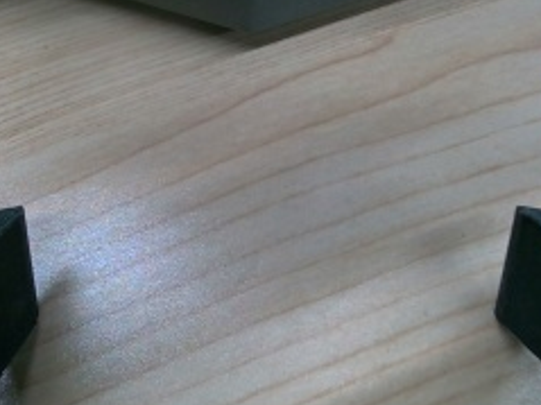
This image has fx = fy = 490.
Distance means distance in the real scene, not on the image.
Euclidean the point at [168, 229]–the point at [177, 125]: 1.3 inches
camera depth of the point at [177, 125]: 5.5 inches
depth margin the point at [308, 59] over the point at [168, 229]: 1.2 inches
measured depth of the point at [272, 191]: 5.1 inches
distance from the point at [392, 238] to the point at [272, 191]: 1.3 inches
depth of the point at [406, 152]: 5.5 inches
